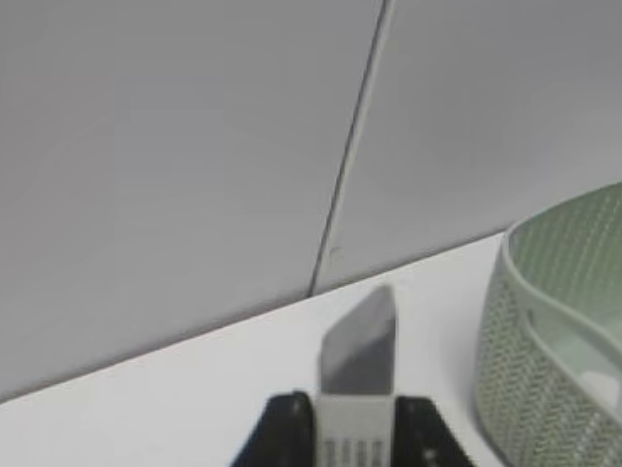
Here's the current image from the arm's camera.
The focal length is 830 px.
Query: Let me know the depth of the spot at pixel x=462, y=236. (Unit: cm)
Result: About 47.3 cm.
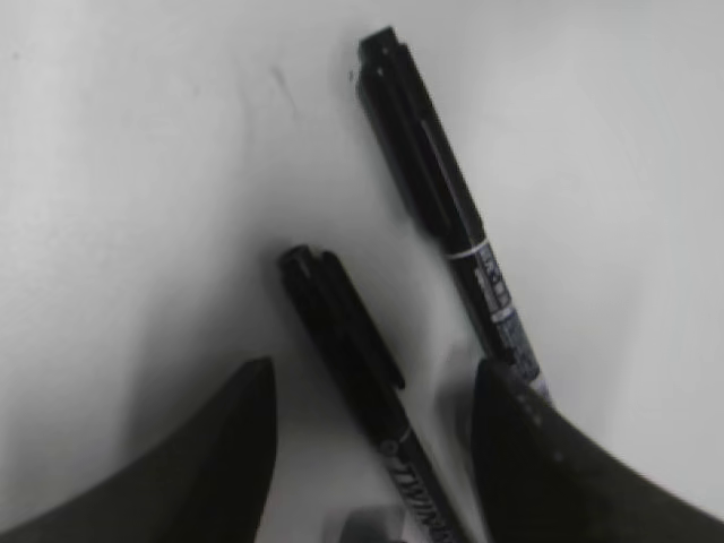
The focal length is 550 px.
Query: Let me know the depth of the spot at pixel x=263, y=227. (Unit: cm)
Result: About 11.9 cm.
